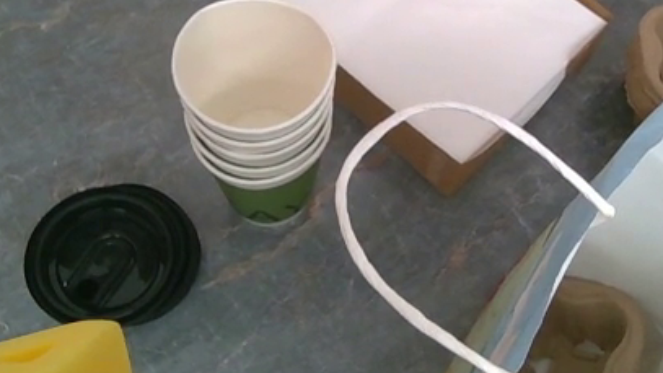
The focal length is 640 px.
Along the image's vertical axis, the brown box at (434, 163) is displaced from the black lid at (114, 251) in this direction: up.
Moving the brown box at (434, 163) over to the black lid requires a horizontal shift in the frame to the left.
